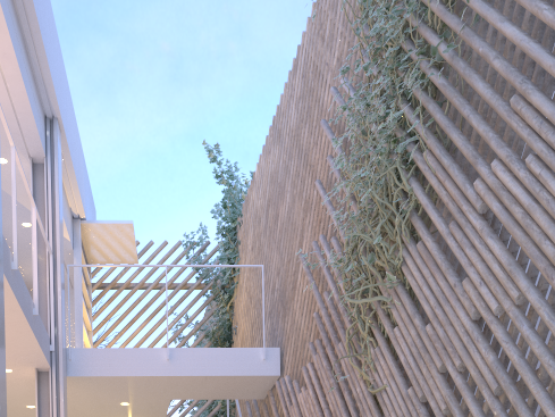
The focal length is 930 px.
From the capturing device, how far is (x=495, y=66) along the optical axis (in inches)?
119

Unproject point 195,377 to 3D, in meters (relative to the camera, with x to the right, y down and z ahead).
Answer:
(-0.47, 0.89, 5.72)

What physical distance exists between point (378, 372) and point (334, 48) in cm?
189

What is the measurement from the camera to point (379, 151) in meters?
3.72

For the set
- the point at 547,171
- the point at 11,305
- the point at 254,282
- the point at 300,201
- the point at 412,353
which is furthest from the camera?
the point at 254,282

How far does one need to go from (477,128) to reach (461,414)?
2.56 ft

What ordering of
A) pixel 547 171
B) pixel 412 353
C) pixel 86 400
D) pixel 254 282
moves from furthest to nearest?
1. pixel 254 282
2. pixel 86 400
3. pixel 412 353
4. pixel 547 171

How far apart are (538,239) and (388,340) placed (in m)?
1.35

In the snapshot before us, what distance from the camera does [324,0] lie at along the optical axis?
17.8ft

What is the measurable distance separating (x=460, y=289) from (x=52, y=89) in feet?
11.1

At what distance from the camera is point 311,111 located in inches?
217

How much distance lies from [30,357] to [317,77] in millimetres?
2008

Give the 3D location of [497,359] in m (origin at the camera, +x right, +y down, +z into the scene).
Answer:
(0.62, 0.38, 2.74)

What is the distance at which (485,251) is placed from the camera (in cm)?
290

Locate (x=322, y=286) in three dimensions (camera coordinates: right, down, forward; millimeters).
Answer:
(230, 352, 5025)

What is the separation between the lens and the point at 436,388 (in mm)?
3130

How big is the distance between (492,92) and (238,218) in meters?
4.79

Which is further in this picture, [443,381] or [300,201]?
[300,201]

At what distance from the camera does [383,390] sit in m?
3.66

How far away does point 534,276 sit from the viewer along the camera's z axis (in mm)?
2734

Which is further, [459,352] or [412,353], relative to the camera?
[412,353]

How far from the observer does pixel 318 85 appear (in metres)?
5.46
